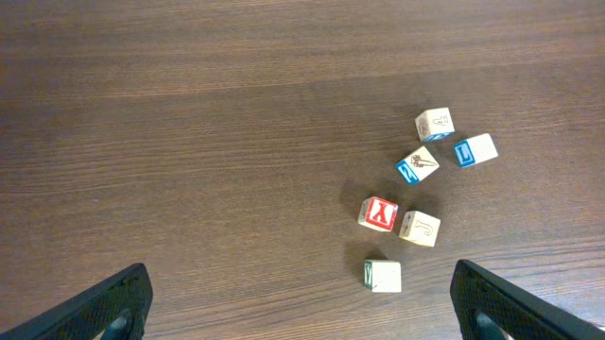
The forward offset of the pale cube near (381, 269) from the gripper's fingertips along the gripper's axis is 6.7 in.
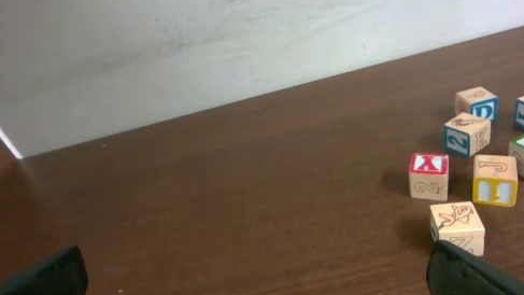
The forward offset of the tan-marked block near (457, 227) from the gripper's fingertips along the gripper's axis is 5.1 in.
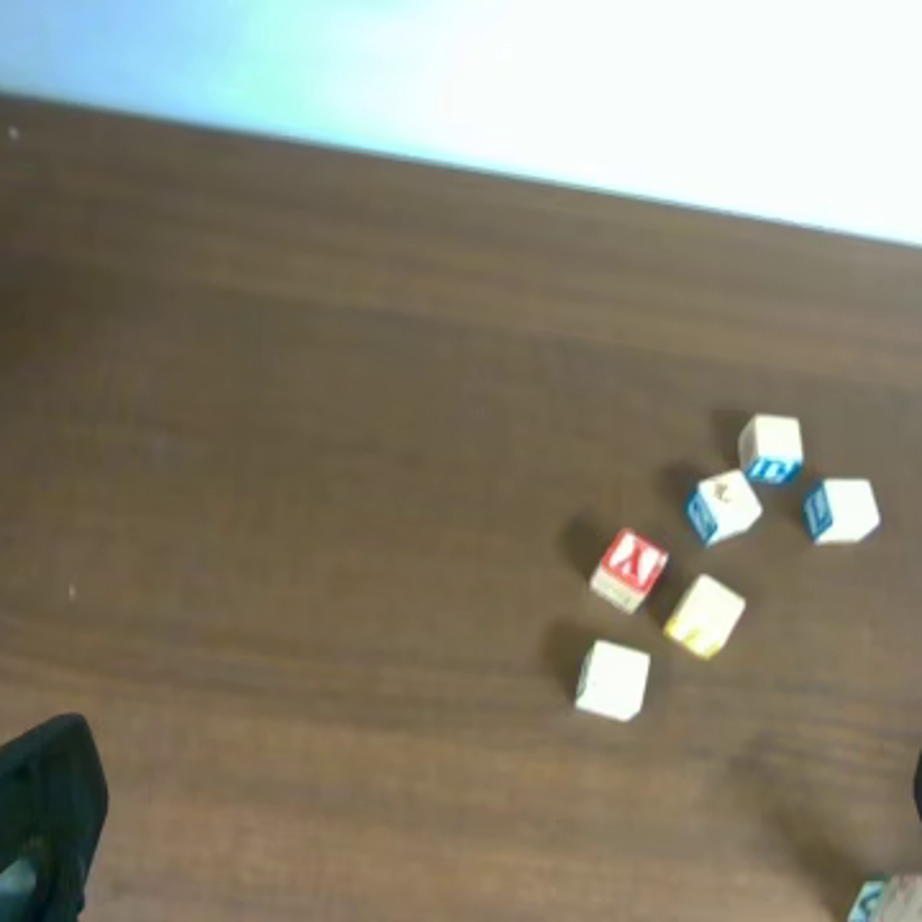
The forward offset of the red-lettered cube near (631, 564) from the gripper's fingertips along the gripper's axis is 12.9 in.
